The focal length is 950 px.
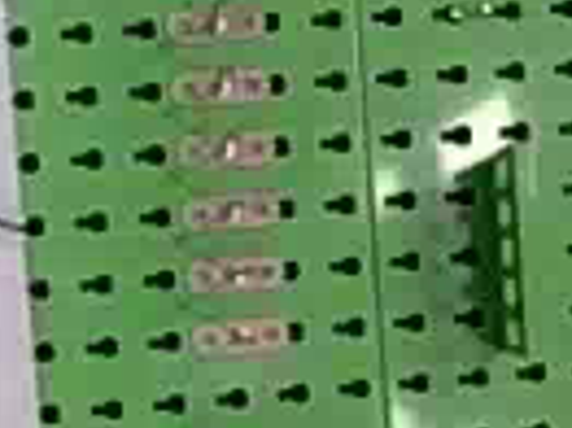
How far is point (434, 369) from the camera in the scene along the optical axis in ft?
2.514

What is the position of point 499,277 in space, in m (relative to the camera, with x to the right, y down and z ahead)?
(0.169, 0.051, 0.746)

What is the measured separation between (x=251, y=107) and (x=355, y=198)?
112 millimetres

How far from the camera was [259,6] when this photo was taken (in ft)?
2.566

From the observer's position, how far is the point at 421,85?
2.583ft

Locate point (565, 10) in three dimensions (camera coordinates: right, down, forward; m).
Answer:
(0.232, -0.166, 0.811)

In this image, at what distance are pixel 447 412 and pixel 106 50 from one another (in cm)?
40.0

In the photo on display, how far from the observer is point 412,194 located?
30.71 inches

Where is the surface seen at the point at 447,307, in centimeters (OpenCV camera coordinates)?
(13.2, 7.8, 77.2)

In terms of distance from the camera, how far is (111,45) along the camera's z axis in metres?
0.769

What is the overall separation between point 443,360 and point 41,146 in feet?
1.199

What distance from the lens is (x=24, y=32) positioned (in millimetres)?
768

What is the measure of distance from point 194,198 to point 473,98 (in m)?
0.242

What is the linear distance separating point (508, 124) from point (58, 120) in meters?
0.363

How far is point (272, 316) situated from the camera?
2.487ft

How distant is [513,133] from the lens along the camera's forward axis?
795mm

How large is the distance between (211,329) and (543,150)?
310mm

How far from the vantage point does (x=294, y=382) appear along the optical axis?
755 mm
